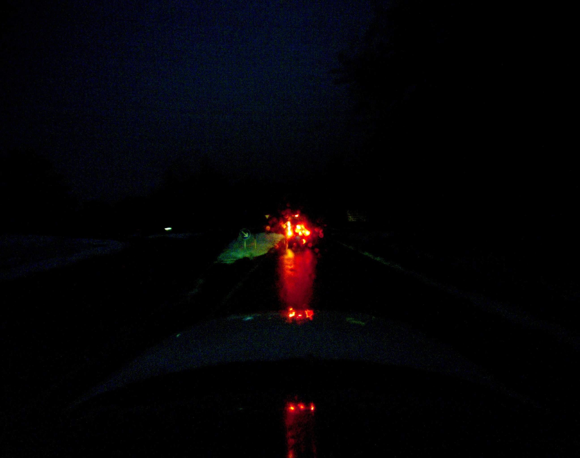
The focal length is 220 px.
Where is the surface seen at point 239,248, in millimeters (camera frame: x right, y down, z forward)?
(-3036, 1164, 12095)

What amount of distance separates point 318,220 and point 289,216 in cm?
4297

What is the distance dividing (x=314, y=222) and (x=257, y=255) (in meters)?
59.5

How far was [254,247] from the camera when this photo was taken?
12.9 meters

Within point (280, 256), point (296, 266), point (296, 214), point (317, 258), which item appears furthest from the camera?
point (296, 214)

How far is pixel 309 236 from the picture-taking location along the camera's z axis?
1590cm

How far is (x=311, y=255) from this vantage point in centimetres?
1087

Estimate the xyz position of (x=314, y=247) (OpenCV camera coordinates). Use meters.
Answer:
(1.51, 1.39, 15.59)

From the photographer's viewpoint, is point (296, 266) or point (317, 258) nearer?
point (296, 266)

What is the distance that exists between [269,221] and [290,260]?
78.7ft

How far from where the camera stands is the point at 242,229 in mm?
11932

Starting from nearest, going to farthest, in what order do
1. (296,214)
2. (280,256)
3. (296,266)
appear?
(296,266) < (280,256) < (296,214)

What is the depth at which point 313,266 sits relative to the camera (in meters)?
8.17

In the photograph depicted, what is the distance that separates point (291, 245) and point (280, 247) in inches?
32.7

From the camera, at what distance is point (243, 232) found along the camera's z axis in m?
11.9

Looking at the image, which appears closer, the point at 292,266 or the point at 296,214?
the point at 292,266

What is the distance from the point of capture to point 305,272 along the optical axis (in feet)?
23.6

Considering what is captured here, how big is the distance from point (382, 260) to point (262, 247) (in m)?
7.06

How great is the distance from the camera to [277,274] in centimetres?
698

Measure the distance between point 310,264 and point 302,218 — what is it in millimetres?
19894

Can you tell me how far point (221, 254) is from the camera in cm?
1141

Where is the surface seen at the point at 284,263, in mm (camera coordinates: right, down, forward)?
(-381, 1438, 8805)
